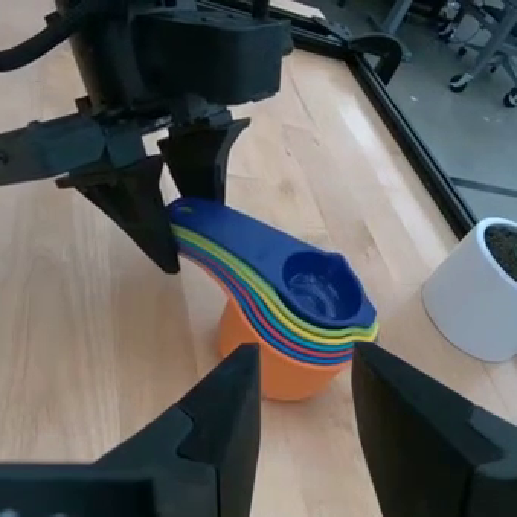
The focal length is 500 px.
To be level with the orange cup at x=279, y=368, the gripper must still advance 5 inches.
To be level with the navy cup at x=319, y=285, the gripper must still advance 6 inches.
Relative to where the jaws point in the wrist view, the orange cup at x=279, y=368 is 3 inches down.
